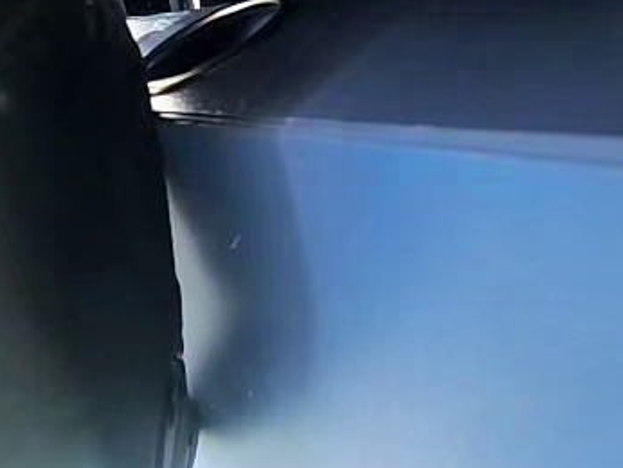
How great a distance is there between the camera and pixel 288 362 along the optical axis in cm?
8.4

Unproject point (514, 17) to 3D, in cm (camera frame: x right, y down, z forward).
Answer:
(2.3, -2.5, 6.1)

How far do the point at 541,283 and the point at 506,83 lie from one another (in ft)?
0.06

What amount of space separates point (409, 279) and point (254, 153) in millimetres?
22

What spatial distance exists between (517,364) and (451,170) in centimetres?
2.1

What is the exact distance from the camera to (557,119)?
0.04m

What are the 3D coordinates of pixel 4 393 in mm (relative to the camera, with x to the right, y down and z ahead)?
(-32, 16, 59)

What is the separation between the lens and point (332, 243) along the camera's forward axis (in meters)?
0.06

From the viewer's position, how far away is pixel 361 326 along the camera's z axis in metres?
0.07

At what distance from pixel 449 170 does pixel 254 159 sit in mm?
24

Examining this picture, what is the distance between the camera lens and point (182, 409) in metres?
0.08

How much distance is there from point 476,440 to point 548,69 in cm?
4.1

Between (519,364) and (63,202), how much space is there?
0.152 ft

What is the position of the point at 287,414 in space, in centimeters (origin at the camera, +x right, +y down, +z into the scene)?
(-0.4, 2.9, 9.2)

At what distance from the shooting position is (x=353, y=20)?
0.08 metres

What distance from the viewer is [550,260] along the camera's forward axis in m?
0.04

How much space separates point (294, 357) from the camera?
3.23 inches

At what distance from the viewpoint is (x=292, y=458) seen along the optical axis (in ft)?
0.33
